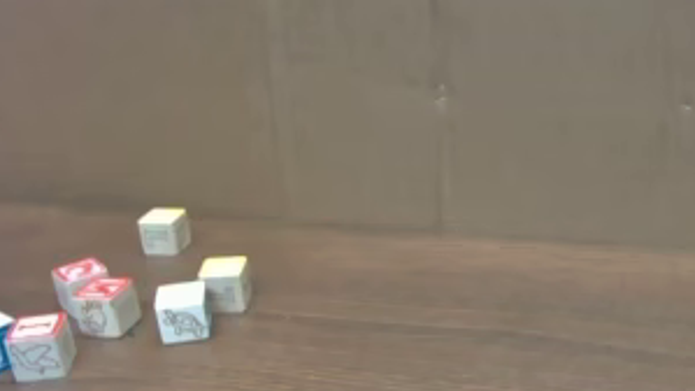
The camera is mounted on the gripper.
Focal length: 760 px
- Which of the point at 305,308 and the point at 59,189 is at the greater distance from the camera?
= point at 59,189
- Give me the direct distance from the point at 305,308 to the point at 524,29. [cm] Roughly is fine. Number only.
= 26
- How far is the point at 110,329 from the point at 545,208 (cm)? Roughly is fine. Number only.
= 34
- Depth reading at the point at 545,208 (cm)? Roughly is fine. Number only.
= 61
- How far off is the point at 479,19 from whoever took this picture (cm)? Roughly is fine. Number only.
= 58
- Estimate how far from the lens the point at 524,29 is. [cm] Roughly is fine. Number only.
= 57
